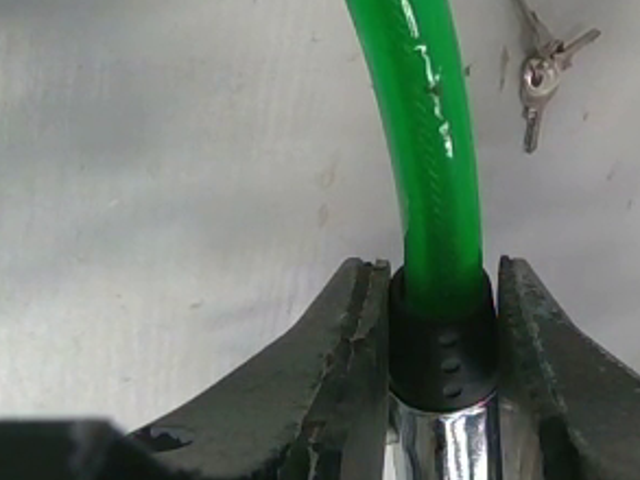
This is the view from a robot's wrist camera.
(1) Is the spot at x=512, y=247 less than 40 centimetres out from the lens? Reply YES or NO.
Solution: YES
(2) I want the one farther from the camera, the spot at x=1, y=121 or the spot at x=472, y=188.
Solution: the spot at x=1, y=121
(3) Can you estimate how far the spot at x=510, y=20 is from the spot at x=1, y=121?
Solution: 14.4 centimetres
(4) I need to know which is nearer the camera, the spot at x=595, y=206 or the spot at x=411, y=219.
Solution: the spot at x=411, y=219
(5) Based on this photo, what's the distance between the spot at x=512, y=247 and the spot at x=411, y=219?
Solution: 19.8 centimetres
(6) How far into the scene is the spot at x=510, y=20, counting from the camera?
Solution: 24.7 centimetres
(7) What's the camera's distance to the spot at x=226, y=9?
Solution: 19.1 centimetres
